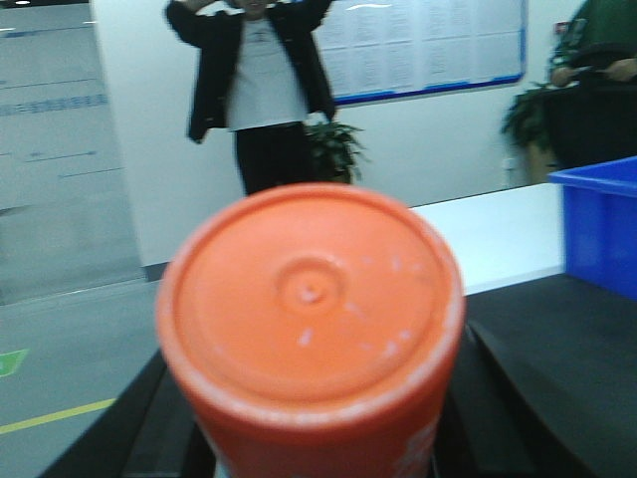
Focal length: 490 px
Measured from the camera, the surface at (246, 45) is 224 centimetres away.
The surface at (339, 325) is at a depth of 7 centimetres.
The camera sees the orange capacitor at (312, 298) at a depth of 8 centimetres.
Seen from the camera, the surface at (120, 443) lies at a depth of 7 centimetres.
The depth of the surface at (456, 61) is 333 centimetres.
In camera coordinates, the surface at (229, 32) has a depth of 217 centimetres.
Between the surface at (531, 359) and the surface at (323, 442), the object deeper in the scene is the surface at (531, 359).
